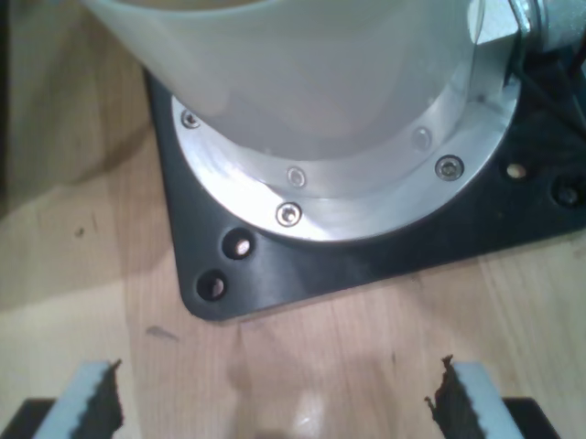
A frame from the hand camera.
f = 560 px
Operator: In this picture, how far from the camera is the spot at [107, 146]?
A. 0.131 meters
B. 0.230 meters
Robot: B.
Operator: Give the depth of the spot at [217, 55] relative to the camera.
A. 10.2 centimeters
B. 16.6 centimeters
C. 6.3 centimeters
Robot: A.
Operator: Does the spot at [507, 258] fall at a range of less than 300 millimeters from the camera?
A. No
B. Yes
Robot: B.
